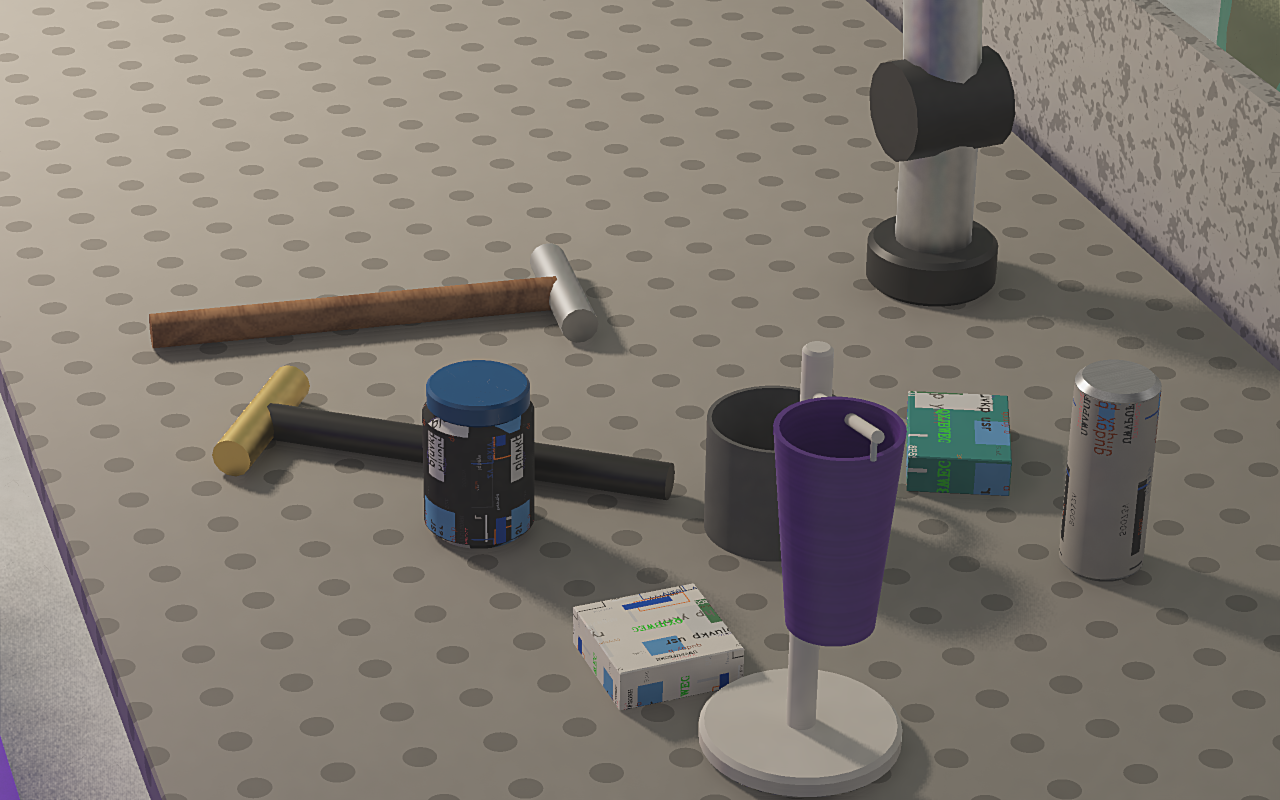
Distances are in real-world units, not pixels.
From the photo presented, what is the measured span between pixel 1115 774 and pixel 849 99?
977 mm

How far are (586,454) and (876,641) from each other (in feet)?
0.839

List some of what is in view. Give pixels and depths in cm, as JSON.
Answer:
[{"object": "hammer", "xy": [406, 442], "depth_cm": 210.7}, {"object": "can", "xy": [1109, 469], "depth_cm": 195.9}]

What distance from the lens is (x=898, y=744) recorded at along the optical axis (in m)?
1.822

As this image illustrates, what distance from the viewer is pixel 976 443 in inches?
82.72

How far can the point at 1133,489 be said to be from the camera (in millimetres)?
1969

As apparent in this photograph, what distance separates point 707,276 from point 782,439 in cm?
79.3

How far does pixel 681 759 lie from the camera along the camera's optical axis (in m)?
1.825

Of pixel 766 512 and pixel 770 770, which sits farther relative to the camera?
pixel 766 512

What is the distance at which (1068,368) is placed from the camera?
2254 millimetres

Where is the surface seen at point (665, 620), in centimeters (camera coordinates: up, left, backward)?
(-13.2, -1.5, -190.5)

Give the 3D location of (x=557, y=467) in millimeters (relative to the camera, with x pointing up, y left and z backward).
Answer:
(-44, 54, -2083)

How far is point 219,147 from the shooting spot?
8.420ft

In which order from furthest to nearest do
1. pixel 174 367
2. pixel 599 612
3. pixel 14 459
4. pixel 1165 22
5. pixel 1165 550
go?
pixel 14 459
pixel 1165 22
pixel 174 367
pixel 1165 550
pixel 599 612

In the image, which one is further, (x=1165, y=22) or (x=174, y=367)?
(x=1165, y=22)

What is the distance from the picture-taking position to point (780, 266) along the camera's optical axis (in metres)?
2.391

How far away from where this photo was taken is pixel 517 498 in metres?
2.014

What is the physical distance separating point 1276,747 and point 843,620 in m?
0.355
